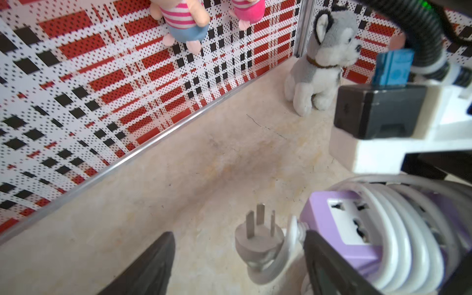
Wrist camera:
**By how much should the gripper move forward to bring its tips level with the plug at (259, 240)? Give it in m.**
Approximately 0.012m.

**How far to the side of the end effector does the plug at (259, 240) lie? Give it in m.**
About 0.014m to the right.

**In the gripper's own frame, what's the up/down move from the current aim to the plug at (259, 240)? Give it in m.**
Estimate: 0.018m down.

